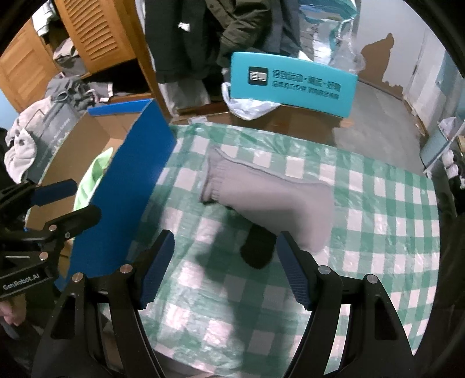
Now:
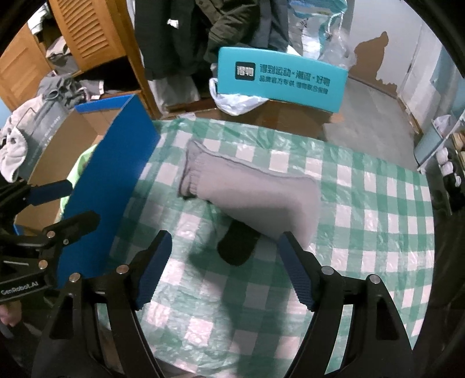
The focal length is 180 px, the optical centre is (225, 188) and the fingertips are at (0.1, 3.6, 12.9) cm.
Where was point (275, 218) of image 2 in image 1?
[292, 223]
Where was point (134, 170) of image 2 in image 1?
[151, 175]
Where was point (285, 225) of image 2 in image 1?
[302, 229]
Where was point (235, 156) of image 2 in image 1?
[253, 162]
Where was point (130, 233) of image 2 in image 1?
[148, 238]
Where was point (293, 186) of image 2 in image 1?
[309, 191]
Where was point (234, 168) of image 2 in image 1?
[254, 175]
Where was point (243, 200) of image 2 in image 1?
[262, 205]
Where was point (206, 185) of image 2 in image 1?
[227, 191]
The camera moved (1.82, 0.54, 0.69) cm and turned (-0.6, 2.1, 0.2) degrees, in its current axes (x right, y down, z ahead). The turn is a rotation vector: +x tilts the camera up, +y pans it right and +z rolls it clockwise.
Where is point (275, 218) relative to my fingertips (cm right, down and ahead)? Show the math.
Same point in image 1: (292, 223)
Lens distortion: too large to triangulate
Estimated depth: about 20.5 cm
Right of the camera: about 6.0 cm
Down from the camera: about 3.6 cm
From the fingertips = (right, down, depth) - fingertips = (6.0, 3.6, 20.5) - (0.1, 3.6, 12.9) = (5.9, 0.0, 7.6) cm
If I closed now, would that point be between the fingertips? no
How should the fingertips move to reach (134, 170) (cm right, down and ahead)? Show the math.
Same point in image 1: (151, 175)
Lens distortion: small
Without the rotation = (151, 175) rotated by (0.6, -2.1, -0.2) degrees = (143, 173)
Shift in x = 143 - 134 = 9 px, too small to triangulate
Estimated depth: about 26.9 cm
Right of the camera: about -15.1 cm
Down from the camera: about -2.8 cm
From the fingertips = (right, down, depth) - fingertips = (-15.1, -2.8, 26.9) - (0.1, 3.6, 12.9) = (-15.2, -6.4, 14.0) cm
If I closed now, would that point be between the fingertips? no
